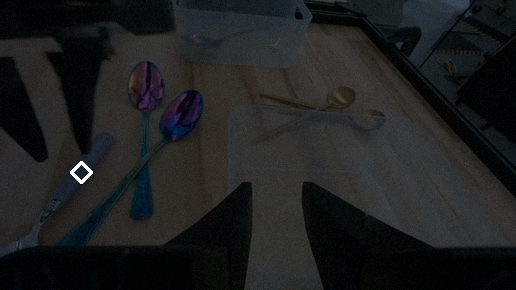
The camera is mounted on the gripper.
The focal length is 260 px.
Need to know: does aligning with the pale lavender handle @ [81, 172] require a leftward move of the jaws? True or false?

True.

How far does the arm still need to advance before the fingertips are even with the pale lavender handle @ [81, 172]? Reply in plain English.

Something like 12.0 cm.

